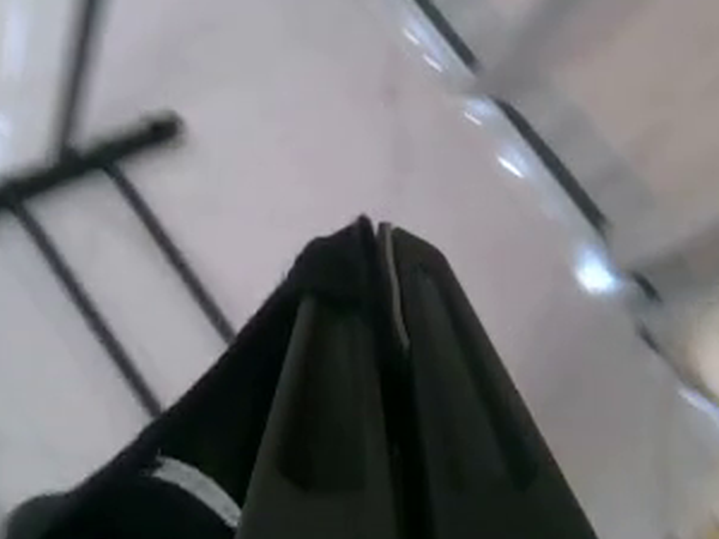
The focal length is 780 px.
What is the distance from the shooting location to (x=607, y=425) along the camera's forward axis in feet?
4.171

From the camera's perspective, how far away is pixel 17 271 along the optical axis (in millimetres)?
940

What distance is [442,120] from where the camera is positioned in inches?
54.35

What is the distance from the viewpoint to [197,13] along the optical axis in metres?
1.238

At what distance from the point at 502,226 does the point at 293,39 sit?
18.69 inches

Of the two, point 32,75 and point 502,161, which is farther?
point 502,161

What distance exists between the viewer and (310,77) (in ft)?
4.234

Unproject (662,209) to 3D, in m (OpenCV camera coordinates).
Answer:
(0.502, -0.101, 1.327)

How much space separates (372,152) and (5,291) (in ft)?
2.033

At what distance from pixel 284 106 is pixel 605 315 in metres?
0.653

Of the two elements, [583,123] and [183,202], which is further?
[583,123]

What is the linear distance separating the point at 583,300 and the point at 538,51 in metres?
0.434

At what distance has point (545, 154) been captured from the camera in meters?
1.431

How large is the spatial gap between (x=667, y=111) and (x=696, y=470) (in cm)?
59.6

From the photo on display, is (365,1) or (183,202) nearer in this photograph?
(183,202)

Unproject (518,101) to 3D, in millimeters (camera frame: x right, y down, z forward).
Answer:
(284, -305, 1425)

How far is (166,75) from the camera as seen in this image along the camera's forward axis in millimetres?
1164

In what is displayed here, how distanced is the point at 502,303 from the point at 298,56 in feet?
1.736

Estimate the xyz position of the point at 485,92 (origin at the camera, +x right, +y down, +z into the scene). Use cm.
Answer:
(22.3, -32.2, 141.7)

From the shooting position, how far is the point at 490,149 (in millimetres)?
1404

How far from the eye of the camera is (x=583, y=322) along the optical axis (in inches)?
52.58
